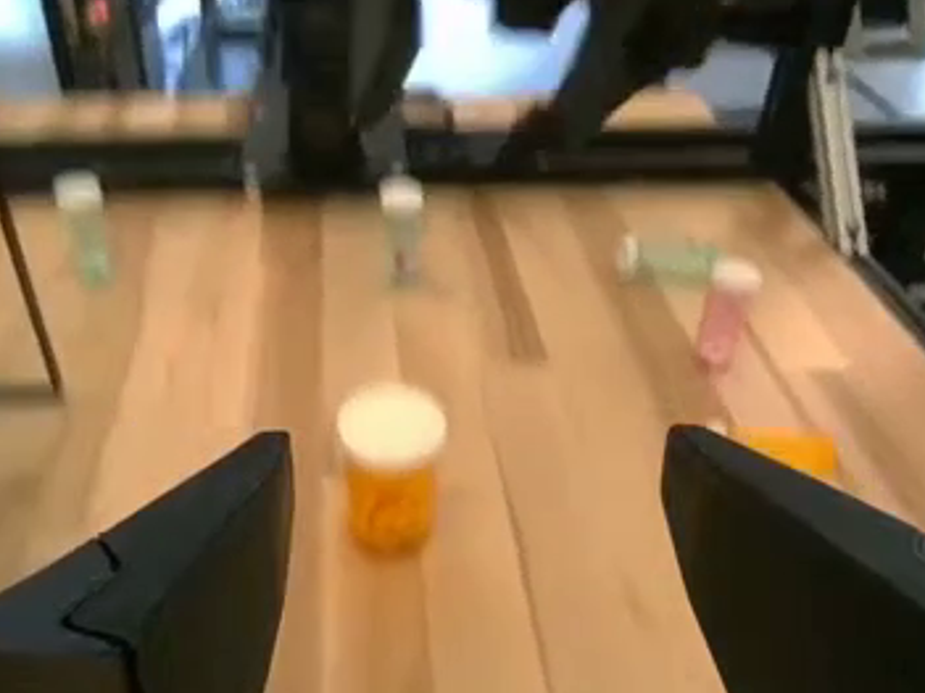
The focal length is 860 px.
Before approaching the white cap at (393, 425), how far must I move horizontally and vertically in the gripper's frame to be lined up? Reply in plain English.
Aligning the claw with the white cap at (393, 425) in the gripper's own frame takes 1.3 cm left and 11.0 cm down.
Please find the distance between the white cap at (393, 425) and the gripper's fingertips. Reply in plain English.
Right now, the white cap at (393, 425) is 25.2 cm from the gripper tips.
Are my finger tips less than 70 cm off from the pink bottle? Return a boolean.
True
